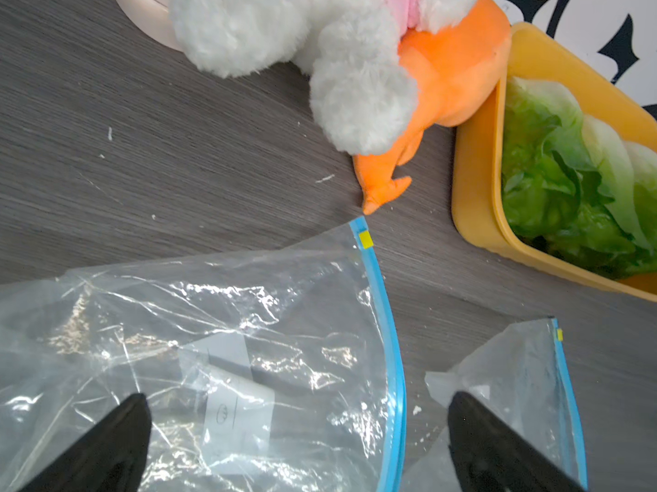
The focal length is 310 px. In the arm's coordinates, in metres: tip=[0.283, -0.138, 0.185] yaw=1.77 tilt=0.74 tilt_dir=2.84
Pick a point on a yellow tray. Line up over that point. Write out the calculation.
Yellow tray: pixel (474, 200)
Going straight down, the gripper lands at: (209, 337)
Gap right in the image ≈ 0.255 m
Gap up in the image ≈ 0.120 m
Image right, in the arm's axes = (cos(yaw), sin(yaw)) = (cos(1.77), sin(1.77)) = (-0.198, 0.980)
Image up, in the arm's axes = (-sin(yaw), cos(yaw)) = (-0.980, -0.198)
Move = gap right · image right + gap up · image up = 0.255 · (-0.198, 0.980) + 0.120 · (-0.980, -0.198) = (-0.168, 0.226) m
Target = tip + move = (0.283, -0.138) + (-0.168, 0.226) = (0.115, 0.088) m
Length of the move = √((-0.168)² + 0.226²) = 0.282 m
Lined up to begin with (within 0.02 m)? 0.282 ≥ 0.02, so no
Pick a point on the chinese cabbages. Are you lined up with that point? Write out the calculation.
Chinese cabbages: pixel (560, 186)
Going straight down, the gripper lands at: (209, 337)
Gap right in the image ≈ 0.292 m
Gap up in the image ≈ 0.121 m
Image right, in the arm's axes = (cos(yaw), sin(yaw)) = (cos(1.77), sin(1.77)) = (-0.198, 0.980)
Image up, in the arm's axes = (-sin(yaw), cos(yaw)) = (-0.980, -0.198)
Move = gap right · image right + gap up · image up = 0.292 · (-0.198, 0.980) + 0.121 · (-0.980, -0.198) = (-0.176, 0.262) m
Target = tip + move = (0.283, -0.138) + (-0.176, 0.262) = (0.107, 0.124) m
Length of the move = √((-0.176)² + 0.262²) = 0.316 m
Lined up (within 0.02 m)? 0.316 ≥ 0.02, so no
